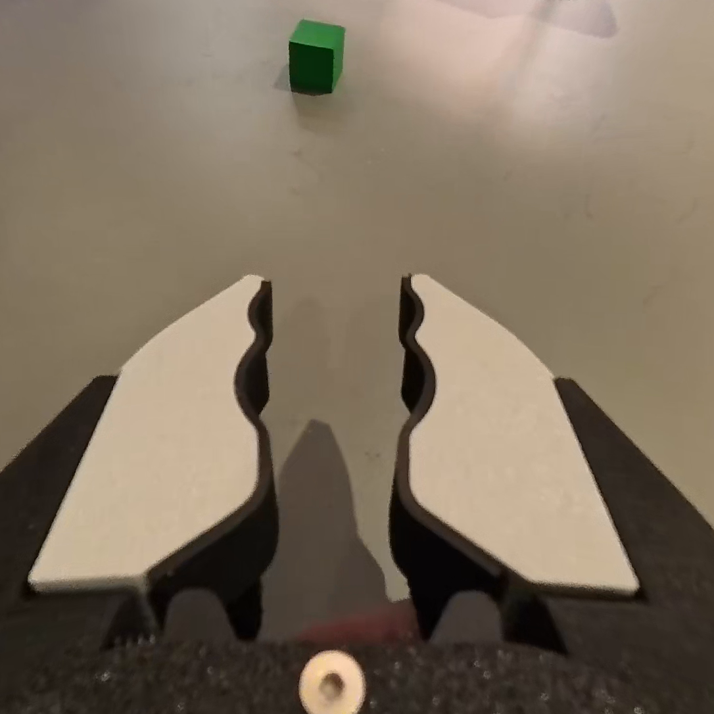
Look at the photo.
How far is point x=686, y=326 from me, looking through this camera? A rough figure will do.
roughly 9 in
the depth at point x=606, y=276? A rough figure will do.
roughly 9 in
Estimate depth: point x=340, y=570. A rough figure will do.
roughly 6 in
Camera-to-point x=58, y=655 range? A rough figure will do.
roughly 2 in
